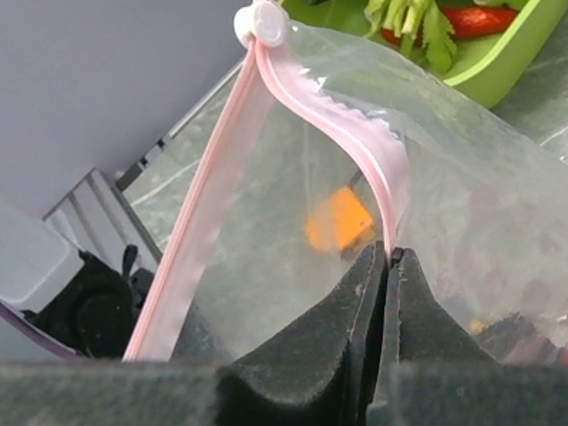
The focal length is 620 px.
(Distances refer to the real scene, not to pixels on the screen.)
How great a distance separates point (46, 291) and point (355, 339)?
0.429 m

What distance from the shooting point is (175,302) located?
218 mm

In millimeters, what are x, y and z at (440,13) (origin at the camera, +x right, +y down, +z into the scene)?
(144, -184, 547)

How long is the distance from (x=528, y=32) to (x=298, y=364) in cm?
46.7

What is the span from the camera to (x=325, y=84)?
0.560ft

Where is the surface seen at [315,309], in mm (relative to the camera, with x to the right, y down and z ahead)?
(5, 16, 103)

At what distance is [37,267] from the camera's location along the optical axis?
1.559 feet

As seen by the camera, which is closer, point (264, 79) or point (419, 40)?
point (264, 79)

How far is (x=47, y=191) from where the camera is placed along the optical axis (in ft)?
2.643

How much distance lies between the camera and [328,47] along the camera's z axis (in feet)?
0.627

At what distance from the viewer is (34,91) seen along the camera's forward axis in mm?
732

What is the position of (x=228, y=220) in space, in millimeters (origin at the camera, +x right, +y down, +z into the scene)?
(-17, 2, 217)

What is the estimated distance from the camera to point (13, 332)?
74.4 centimetres

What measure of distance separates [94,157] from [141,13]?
185 mm

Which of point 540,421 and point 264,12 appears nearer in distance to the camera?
point 540,421

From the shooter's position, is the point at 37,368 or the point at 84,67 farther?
the point at 84,67

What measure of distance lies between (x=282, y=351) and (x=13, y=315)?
18.41 inches

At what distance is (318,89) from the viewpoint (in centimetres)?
16.9

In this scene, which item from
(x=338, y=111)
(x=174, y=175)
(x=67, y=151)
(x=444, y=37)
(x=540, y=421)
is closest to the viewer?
(x=540, y=421)

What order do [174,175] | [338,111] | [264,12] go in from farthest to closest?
[174,175], [264,12], [338,111]

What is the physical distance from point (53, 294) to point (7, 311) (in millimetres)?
47

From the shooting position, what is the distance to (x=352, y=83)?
6.86 inches

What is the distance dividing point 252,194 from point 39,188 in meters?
0.643
